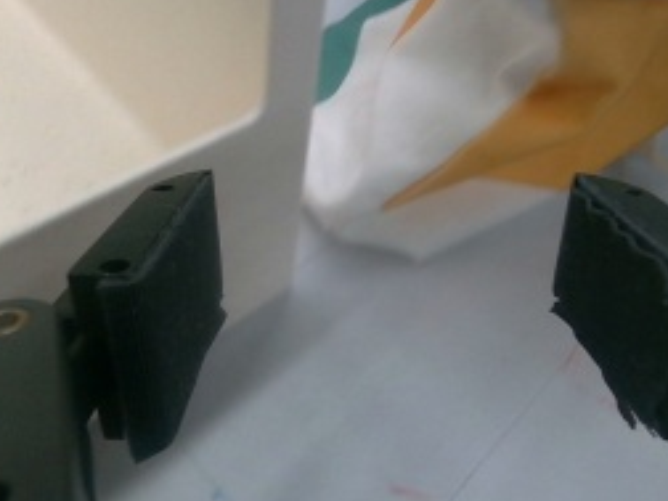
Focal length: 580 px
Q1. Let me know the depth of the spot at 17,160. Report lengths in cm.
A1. 22.2

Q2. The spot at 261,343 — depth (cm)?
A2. 19.3

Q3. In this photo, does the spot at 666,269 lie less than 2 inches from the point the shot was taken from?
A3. no

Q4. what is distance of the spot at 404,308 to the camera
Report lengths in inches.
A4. 8.2

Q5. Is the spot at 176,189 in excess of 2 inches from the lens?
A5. yes

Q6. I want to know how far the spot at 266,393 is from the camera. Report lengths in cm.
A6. 18.2

